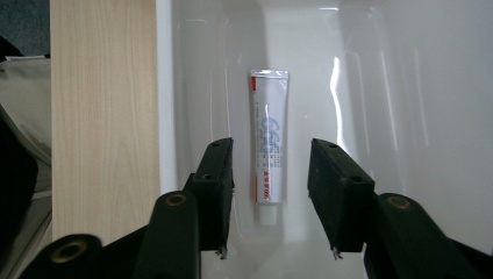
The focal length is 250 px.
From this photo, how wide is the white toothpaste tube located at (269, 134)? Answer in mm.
Approx. 24 mm.
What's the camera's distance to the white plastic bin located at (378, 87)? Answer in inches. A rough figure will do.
Approx. 9 in.
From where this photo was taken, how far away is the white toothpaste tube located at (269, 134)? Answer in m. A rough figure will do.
Approx. 0.22 m.
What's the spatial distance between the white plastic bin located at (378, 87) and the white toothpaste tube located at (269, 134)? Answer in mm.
Approx. 115 mm.
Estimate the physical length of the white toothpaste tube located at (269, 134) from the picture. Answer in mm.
Approx. 140 mm.
